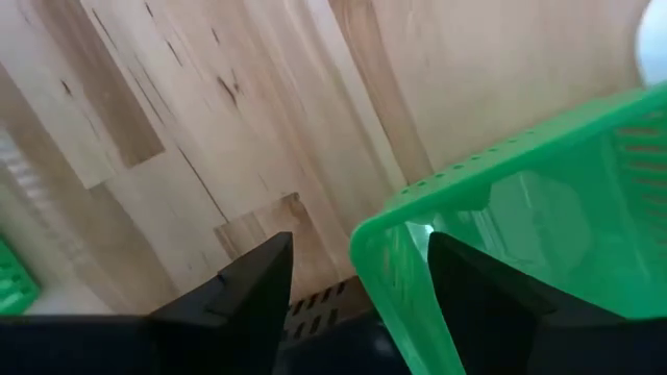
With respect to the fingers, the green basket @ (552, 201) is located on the right.
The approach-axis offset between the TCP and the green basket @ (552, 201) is 3.9 centimetres.
